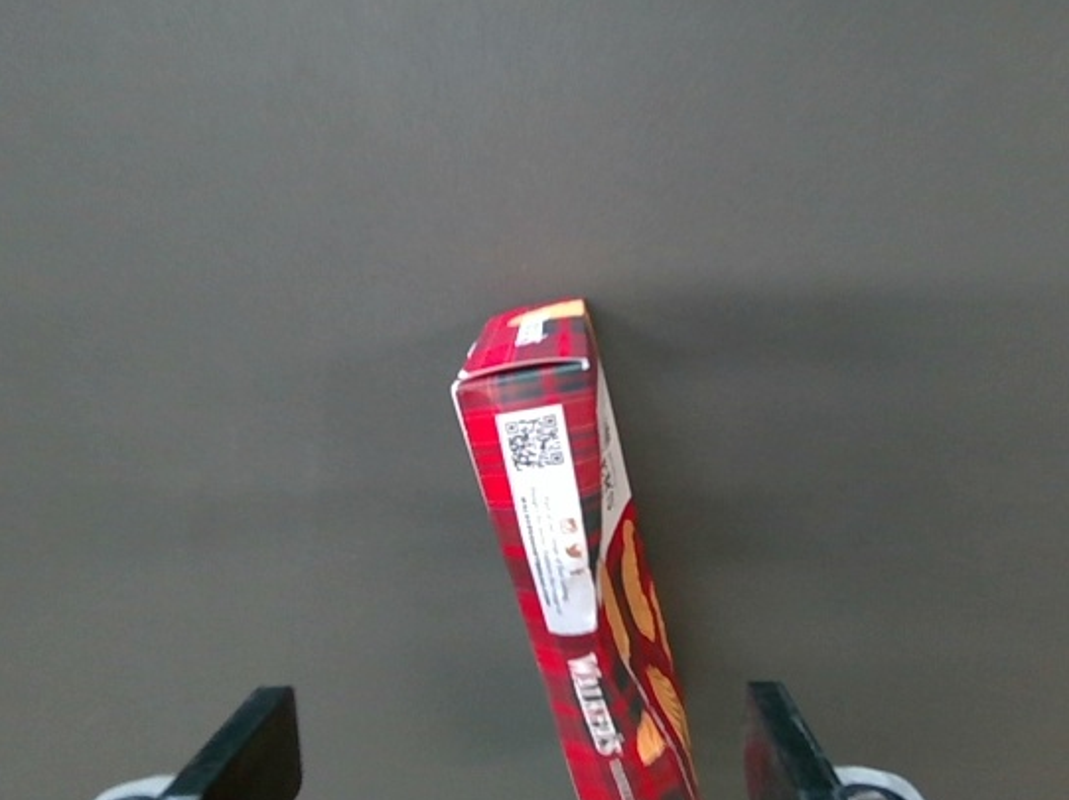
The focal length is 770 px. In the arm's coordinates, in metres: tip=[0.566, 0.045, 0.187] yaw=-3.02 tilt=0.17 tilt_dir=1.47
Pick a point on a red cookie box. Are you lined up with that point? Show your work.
Red cookie box: at (576, 592)
Spot straight below the gripper: (540, 528)
Error right in the image: about 0.012 m
Error up in the image: about -0.021 m
Image right, in the arm's axes = (cos(yaw), sin(yaw)) = (cos(-3.02), sin(-3.02)) = (-0.993, -0.121)
Image up, in the arm's axes = (-sin(yaw), cos(yaw)) = (0.121, -0.993)
Move = error right * image right + error up * image up = 0.012 * (-0.993, -0.121) + (-0.021) * (0.121, -0.993) = (-0.014, 0.019) m
Goal = tip + move = (0.566, 0.045) + (-0.014, 0.019) = (0.552, 0.064) m
Length of the move = sqrt((-0.014)^2 + 0.019^2) = 0.024 m
Lined up (within 0.02 m)? 0.024 >= 0.02, so no
